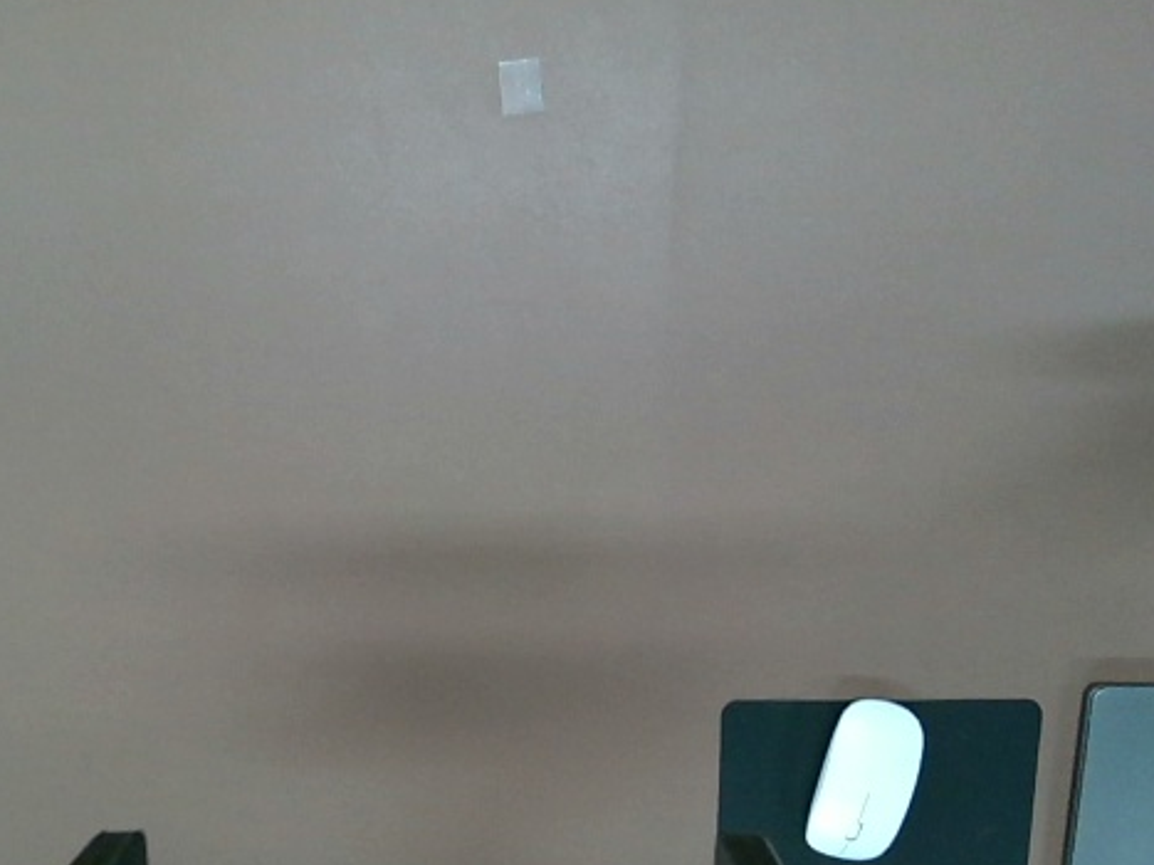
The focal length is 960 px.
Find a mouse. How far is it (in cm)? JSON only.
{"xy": [871, 767], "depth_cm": 61.1}
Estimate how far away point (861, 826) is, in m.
0.619
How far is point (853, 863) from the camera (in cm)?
64.3
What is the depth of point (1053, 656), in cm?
61.1
